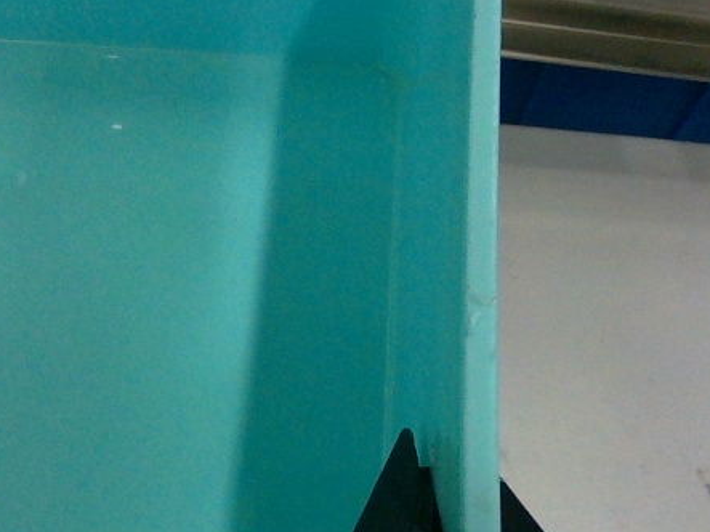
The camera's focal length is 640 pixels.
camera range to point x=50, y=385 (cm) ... 16.9
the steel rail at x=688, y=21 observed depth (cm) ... 34.0
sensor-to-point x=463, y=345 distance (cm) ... 7.8
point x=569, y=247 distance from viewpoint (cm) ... 37.3
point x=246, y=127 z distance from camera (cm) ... 19.5
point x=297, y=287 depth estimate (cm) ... 18.1
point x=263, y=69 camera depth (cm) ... 20.1
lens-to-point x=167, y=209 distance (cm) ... 18.7
